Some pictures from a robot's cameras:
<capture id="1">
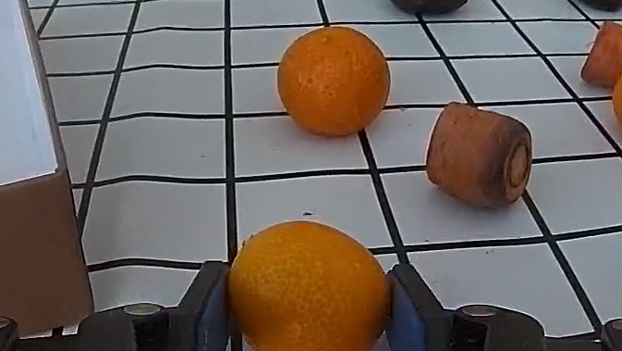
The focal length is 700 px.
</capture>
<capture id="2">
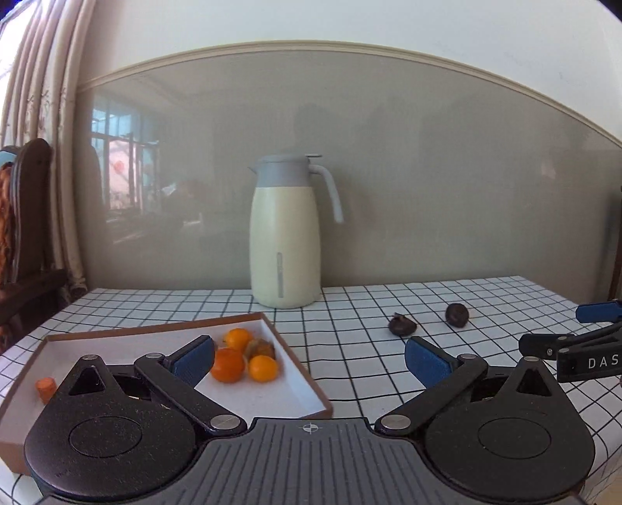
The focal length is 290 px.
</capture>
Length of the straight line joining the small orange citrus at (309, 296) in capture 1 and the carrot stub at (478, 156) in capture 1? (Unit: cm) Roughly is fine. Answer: 9
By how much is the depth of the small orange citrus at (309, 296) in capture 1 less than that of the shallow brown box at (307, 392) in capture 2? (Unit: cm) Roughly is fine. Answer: 13
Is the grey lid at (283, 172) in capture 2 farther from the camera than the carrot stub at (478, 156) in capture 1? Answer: yes
